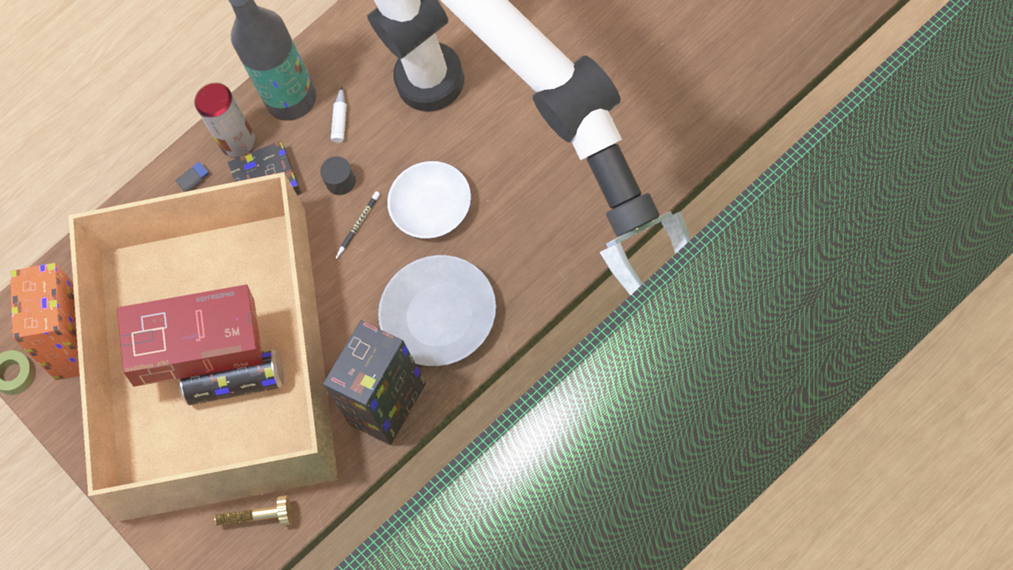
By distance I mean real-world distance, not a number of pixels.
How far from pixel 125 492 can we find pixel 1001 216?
1486 mm

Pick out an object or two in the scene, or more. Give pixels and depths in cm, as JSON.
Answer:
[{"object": "bolt", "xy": [259, 514], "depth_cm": 263.9}, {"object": "bowl", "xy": [429, 199], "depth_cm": 280.3}]

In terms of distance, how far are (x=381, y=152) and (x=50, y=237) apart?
1.134 m

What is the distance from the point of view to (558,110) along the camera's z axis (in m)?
2.460

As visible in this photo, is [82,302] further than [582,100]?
Yes

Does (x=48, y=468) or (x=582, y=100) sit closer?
(x=582, y=100)

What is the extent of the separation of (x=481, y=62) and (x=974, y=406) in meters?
1.096

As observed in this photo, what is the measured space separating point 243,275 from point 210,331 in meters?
0.170

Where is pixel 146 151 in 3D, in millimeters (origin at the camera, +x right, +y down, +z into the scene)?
(-675, -250, 3796)

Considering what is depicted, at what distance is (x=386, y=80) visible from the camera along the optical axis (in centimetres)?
288.8

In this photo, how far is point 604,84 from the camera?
2.470 m

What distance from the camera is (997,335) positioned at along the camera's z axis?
11.259ft

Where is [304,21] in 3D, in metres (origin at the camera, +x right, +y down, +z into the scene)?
(-0.385, -0.500, 3.855)

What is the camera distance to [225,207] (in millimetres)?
2776

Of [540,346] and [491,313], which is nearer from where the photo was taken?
[491,313]

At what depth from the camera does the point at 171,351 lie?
264.0cm

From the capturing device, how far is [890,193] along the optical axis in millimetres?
2715

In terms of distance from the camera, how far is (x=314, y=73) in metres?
2.909
